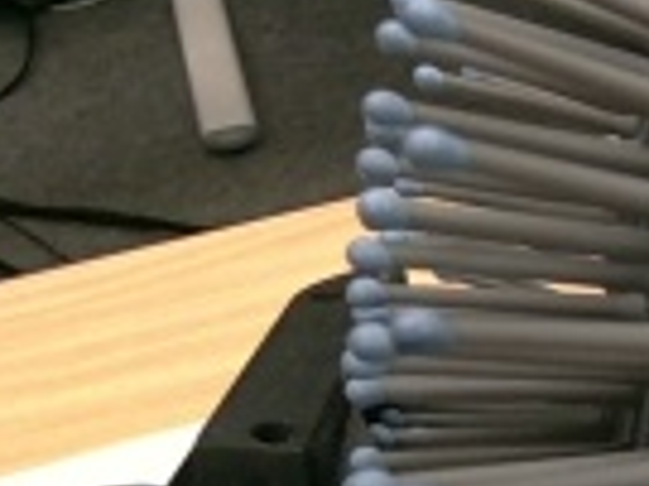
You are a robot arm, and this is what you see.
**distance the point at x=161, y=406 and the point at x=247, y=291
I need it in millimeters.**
~54 mm

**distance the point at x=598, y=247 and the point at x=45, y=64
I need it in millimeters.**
~1497 mm

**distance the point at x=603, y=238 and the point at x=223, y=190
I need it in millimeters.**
~1241 mm

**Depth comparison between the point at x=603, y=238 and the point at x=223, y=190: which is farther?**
the point at x=223, y=190

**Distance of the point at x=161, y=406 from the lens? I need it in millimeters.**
~336 mm

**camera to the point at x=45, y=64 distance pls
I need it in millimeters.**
~1512 mm

